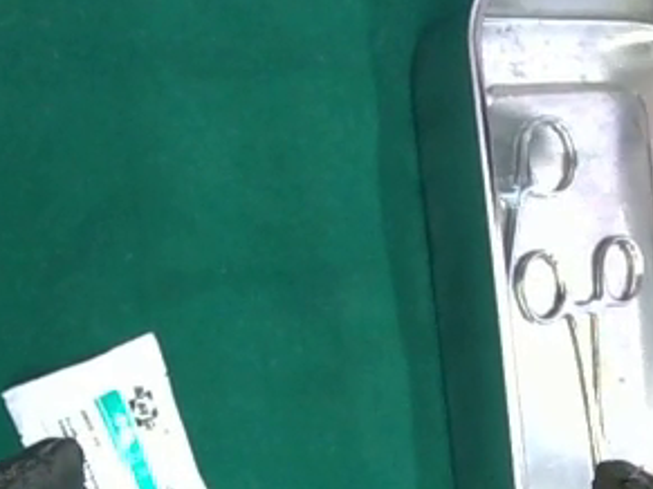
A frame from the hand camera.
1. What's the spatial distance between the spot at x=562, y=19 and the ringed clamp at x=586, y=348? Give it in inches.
5.1 inches
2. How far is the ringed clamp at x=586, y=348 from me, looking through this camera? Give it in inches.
13.9 inches
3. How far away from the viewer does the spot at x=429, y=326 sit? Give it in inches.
12.5 inches
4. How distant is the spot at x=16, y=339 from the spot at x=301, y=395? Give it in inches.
3.7 inches
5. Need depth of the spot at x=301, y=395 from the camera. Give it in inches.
11.5 inches
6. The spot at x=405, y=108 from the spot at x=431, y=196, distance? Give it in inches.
1.3 inches
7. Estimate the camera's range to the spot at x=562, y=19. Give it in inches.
13.9 inches
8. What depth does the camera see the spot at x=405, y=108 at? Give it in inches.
12.5 inches
